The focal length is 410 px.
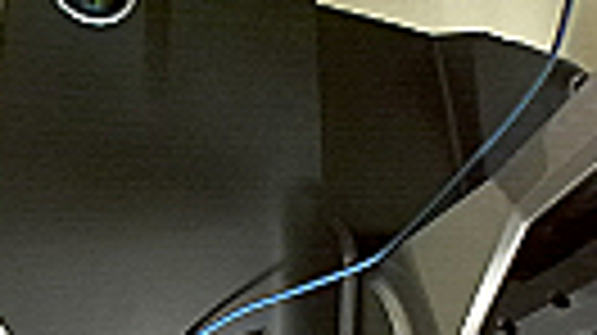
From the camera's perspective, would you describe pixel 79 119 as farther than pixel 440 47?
No

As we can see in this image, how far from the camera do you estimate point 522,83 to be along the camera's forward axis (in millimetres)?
459

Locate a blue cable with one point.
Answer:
[495, 138]

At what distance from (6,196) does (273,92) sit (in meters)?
0.19

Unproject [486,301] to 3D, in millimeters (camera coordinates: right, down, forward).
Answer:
(109, 78, 232)

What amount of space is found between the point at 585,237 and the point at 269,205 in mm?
203

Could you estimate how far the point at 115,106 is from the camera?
0.953 feet

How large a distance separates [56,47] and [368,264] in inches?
9.98

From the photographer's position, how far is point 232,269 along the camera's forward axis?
0.29m

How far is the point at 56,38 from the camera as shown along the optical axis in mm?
283

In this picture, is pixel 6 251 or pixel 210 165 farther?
pixel 210 165

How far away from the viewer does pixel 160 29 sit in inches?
12.20

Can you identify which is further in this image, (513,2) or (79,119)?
(513,2)

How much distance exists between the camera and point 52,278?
0.26 m

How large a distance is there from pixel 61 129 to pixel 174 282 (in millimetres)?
124

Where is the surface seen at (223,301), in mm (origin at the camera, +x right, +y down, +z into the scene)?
(-51, 92, 287)

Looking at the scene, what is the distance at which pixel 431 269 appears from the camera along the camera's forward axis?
27.6cm

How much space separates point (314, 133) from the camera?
0.34 m
